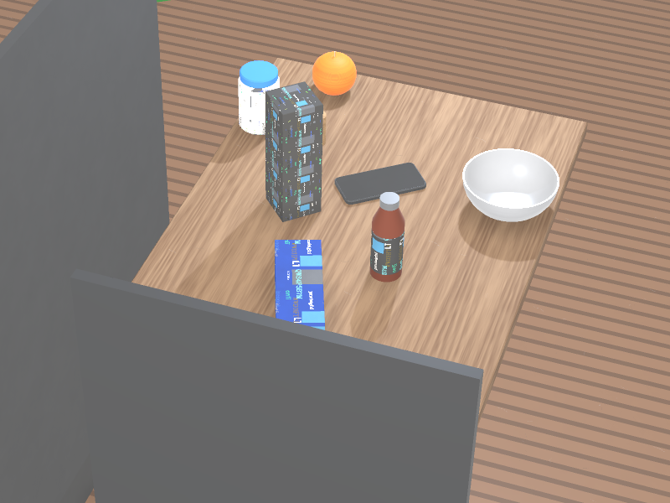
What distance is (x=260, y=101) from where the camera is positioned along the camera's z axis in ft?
9.193

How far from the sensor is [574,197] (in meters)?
4.079

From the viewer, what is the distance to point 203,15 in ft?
15.322

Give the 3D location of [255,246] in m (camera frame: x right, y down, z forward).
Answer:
(-0.128, -0.007, 2.629)

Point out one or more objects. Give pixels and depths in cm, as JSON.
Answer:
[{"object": "jar", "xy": [254, 94], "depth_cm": 279.2}, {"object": "box", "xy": [299, 282], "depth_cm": 245.5}]

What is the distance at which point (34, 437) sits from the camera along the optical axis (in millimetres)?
2970

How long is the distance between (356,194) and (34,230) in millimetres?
544

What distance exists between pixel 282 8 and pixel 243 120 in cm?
192.1

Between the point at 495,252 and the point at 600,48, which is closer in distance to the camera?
the point at 495,252

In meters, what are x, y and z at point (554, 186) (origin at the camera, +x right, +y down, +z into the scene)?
(0.358, -0.106, 2.694)

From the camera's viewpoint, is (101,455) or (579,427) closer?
(101,455)

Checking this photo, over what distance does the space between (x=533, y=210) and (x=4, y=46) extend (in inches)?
34.13

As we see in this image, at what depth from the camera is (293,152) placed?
2593 mm

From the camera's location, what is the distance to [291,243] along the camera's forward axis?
252.2cm

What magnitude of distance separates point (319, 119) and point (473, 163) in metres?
0.299

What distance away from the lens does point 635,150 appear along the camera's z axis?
423.1 centimetres

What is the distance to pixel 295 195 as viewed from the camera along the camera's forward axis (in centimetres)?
265.2

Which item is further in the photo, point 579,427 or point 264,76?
point 579,427
